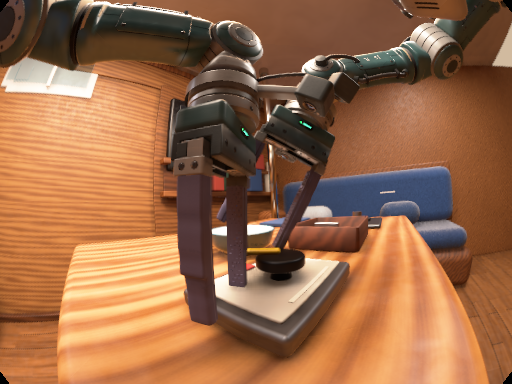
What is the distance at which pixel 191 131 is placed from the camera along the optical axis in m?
0.11

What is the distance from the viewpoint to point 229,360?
3.65 inches

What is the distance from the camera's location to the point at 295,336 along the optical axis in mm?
98

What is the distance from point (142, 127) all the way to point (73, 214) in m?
0.93

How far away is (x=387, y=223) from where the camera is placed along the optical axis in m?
0.56

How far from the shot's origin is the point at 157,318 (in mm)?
137

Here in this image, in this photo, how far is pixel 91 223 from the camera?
1.01 m

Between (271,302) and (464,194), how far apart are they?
253.0 cm

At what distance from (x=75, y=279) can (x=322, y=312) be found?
0.34 metres

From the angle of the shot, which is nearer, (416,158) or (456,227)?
(456,227)

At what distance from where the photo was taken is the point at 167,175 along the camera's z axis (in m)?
1.49

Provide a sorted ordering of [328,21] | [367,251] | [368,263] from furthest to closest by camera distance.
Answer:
[328,21] → [367,251] → [368,263]

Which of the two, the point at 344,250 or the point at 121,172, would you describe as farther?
the point at 121,172

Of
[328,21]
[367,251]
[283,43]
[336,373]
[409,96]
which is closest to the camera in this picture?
[336,373]

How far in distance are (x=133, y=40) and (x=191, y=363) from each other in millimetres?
243

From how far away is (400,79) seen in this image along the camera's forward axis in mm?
186

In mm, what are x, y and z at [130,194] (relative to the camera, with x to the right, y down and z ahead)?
(-1010, 20, 1284)

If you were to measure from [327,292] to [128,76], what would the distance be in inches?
77.52

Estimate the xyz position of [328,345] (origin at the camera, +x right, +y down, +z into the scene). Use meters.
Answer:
(0.053, 0.113, 0.099)

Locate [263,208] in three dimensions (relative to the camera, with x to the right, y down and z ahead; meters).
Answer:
(0.101, 0.223, 2.536)

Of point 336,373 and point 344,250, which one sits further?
point 344,250

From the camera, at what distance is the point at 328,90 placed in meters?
0.11

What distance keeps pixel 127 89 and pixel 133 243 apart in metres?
1.52
